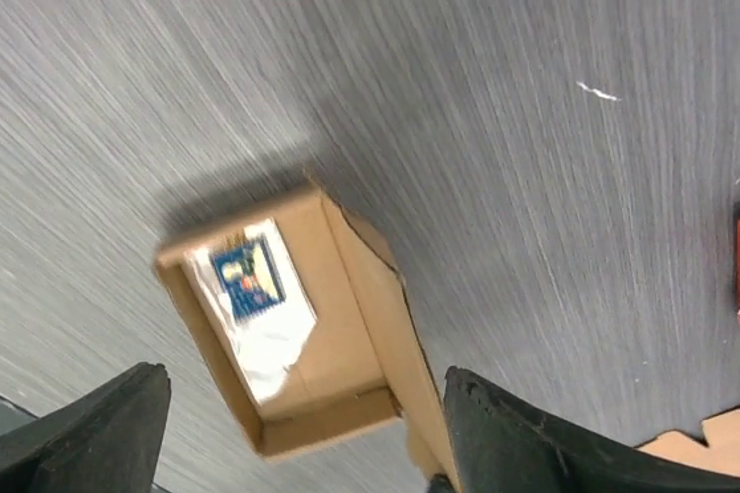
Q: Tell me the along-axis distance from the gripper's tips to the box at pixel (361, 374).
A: Roughly 9.3 cm
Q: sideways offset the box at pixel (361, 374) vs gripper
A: Right: 3.1 cm
